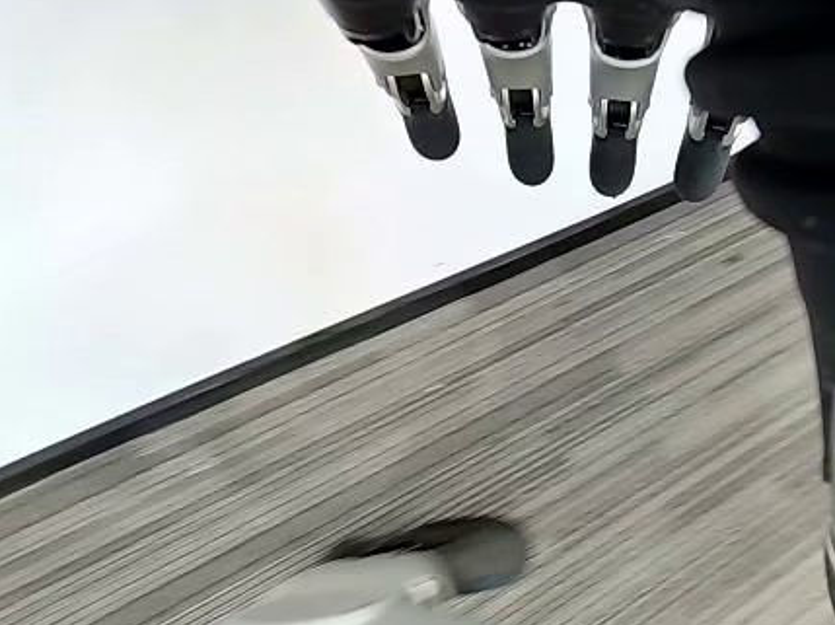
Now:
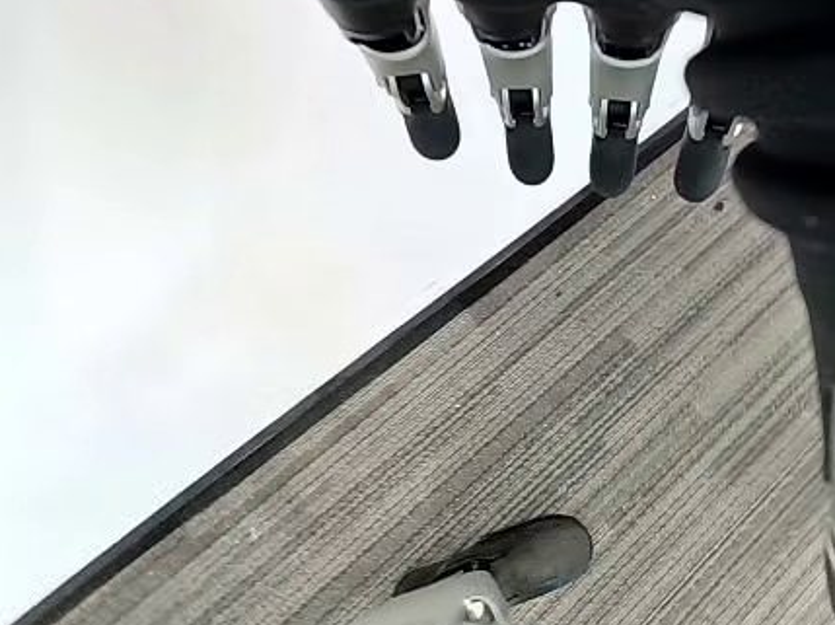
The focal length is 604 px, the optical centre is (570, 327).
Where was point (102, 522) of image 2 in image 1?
[52, 416]
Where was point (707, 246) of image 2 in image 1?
[712, 294]
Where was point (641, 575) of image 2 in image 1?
[569, 598]
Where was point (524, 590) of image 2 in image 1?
[460, 583]
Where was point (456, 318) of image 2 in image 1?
[456, 302]
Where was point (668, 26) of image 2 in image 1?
on the gripper
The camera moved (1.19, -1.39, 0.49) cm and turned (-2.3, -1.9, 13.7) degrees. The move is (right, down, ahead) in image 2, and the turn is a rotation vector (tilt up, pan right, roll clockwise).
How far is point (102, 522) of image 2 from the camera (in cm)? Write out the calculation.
Match in image 1: (52, 416)
Lens distortion: small
With the camera's turn undone = (52, 416) rotated by (2.3, 1.9, -13.7) degrees = (121, 503)
Shift in x = 121 − 102 = 19 px
Pixels from centre = 121 − 570 = -449 px
Depth = (focal length × move right − pixels from centre × move ahead) ÷ shift = (604 × 1.19 − (-449) × 0.49) ÷ 19 = (718.76 − (-220.01)) ÷ 19 = 938.77 ÷ 19 = 49.4 cm
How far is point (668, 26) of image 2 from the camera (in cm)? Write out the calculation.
Match in image 1: it moves with the camera, so can't triangulate
Estimated depth ≈ 13.6 cm
